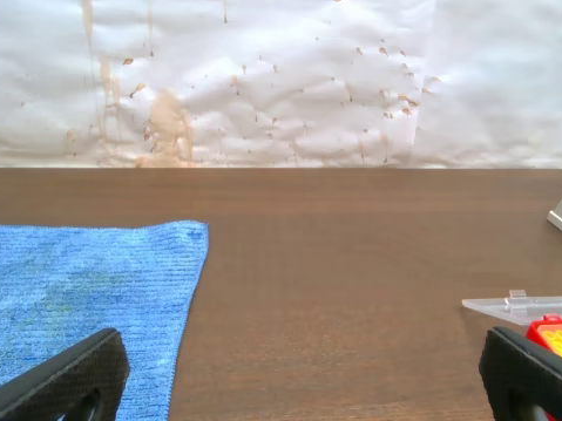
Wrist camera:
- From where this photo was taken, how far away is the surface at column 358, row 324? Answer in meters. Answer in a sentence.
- The estimated depth of the surface at column 358, row 324 from the camera is 0.333m.
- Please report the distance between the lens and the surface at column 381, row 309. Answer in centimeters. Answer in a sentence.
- In this image, the depth of the surface at column 381, row 309 is roughly 35.0cm.
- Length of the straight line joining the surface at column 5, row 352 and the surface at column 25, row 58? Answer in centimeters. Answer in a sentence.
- The Euclidean distance from the surface at column 5, row 352 to the surface at column 25, row 58 measures 43.4cm.
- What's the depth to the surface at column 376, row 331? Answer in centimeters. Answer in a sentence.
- Along the camera's viewing axis, the surface at column 376, row 331 is 32.5cm out.
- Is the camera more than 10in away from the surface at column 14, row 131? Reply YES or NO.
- YES
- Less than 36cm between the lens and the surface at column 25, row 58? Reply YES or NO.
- NO
